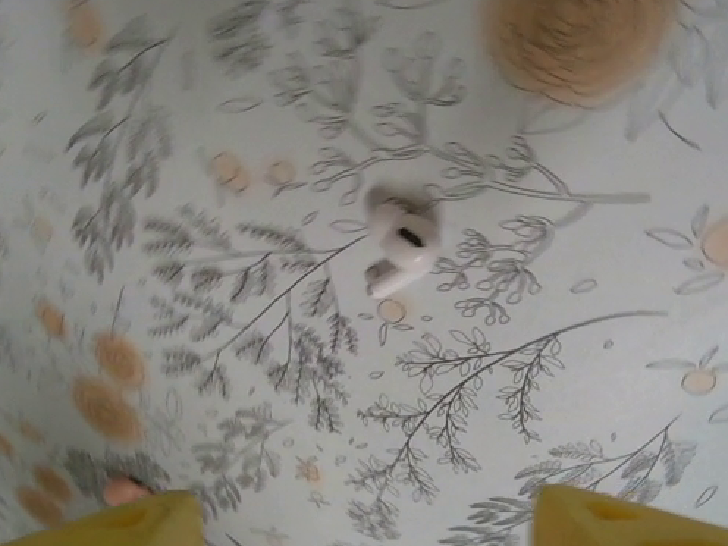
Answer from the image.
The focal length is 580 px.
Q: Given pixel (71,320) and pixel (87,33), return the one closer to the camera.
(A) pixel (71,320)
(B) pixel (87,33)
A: B
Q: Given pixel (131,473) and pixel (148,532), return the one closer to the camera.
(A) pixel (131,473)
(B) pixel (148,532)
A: B
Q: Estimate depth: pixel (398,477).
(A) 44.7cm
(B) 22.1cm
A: B
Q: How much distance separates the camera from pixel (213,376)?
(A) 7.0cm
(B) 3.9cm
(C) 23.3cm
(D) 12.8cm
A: C
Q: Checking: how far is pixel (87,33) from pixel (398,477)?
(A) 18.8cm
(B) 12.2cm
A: A
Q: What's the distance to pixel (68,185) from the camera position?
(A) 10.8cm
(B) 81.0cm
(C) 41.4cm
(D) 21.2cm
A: D
